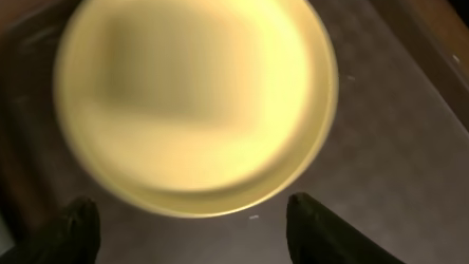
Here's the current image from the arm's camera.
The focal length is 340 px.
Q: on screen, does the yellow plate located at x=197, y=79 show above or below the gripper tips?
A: above
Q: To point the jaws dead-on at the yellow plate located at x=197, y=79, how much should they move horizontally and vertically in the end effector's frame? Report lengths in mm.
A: 7 mm right and 30 mm down
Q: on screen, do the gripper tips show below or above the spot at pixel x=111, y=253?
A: above
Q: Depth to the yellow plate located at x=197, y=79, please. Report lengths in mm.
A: 247 mm
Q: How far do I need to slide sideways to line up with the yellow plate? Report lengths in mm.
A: 7 mm right
